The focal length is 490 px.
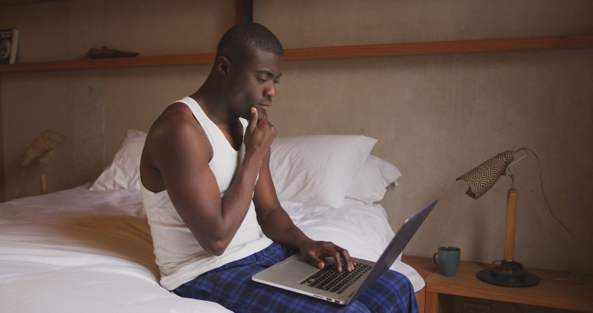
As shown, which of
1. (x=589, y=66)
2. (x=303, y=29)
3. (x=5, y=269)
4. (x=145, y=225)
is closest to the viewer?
(x=5, y=269)

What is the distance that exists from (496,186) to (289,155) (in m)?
0.97

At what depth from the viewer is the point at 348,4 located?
2.49 meters

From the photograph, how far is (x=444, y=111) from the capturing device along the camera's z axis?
2.33m

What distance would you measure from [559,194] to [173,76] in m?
2.14

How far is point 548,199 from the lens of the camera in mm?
2184

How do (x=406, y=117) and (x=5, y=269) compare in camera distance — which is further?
(x=406, y=117)

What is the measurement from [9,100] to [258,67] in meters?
3.00

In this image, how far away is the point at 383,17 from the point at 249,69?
1.45 metres

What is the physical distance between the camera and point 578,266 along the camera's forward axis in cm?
215

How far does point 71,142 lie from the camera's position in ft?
10.7

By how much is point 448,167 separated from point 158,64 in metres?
1.71

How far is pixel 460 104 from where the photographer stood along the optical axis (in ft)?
7.55

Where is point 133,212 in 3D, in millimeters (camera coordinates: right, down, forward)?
(-641, 221, 1913)

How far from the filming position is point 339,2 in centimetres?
251

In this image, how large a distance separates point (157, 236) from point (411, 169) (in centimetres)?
154

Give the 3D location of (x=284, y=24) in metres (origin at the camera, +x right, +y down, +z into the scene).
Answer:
(-0.07, -0.71, 2.64)

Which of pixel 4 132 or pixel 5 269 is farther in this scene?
pixel 4 132

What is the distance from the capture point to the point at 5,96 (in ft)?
11.4

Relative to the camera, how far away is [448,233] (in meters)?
2.35

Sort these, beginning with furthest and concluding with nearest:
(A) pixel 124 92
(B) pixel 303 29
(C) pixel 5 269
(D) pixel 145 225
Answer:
1. (A) pixel 124 92
2. (B) pixel 303 29
3. (D) pixel 145 225
4. (C) pixel 5 269

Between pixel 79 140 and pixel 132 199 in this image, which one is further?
pixel 79 140

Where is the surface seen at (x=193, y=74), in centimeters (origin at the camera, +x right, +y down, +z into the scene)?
(-60, -48, 285)
